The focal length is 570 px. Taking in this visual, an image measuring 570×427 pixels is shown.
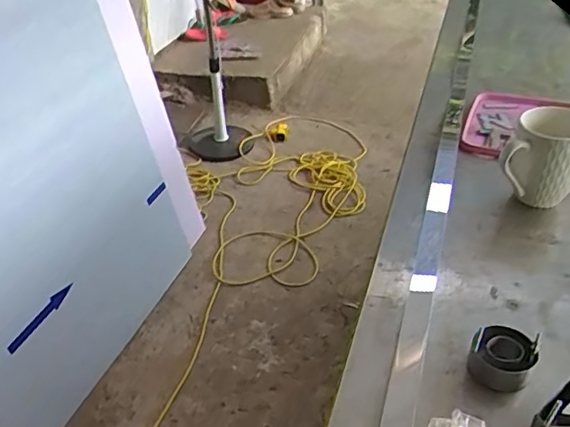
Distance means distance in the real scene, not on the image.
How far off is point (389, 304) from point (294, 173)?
1745 millimetres

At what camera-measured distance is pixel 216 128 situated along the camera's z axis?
96.27 inches

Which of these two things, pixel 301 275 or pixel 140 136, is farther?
pixel 301 275

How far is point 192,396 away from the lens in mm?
1408

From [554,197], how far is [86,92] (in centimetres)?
119.3

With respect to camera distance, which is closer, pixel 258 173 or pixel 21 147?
pixel 21 147

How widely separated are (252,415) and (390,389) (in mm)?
942

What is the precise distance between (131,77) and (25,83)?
294 mm

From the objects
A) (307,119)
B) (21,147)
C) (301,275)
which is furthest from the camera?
(307,119)

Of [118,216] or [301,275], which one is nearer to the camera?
[118,216]

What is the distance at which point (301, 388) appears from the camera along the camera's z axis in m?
1.434

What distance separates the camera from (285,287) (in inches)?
69.63

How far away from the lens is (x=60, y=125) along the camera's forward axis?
59.51 inches

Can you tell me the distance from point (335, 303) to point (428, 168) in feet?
3.097

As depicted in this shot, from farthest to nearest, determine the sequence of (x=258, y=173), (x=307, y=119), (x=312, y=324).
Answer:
1. (x=307, y=119)
2. (x=258, y=173)
3. (x=312, y=324)

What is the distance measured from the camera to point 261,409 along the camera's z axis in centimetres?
139.0

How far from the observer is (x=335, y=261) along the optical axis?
1.857 meters

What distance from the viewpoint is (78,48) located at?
151.1cm

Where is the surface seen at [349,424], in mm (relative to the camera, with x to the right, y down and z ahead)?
(55, 180, 484)

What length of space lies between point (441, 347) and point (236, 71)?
2.434m

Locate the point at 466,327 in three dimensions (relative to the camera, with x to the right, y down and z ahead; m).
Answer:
(0.178, 0.112, 0.569)

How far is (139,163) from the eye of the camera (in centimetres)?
159.8

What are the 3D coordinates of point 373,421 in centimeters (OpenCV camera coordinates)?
(7.5, 17.8, 48.6)
